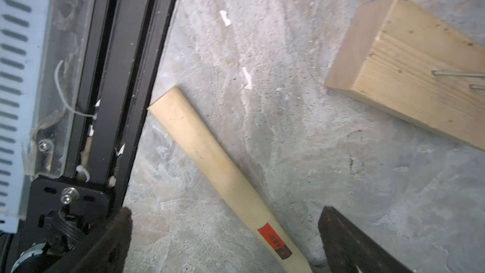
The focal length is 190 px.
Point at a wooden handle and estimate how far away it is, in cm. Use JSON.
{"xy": [171, 109], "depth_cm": 17.4}
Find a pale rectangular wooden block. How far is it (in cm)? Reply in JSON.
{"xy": [400, 44], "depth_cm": 16.2}
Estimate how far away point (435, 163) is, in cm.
25.1
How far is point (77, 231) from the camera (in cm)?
19.3
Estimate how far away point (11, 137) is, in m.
0.174
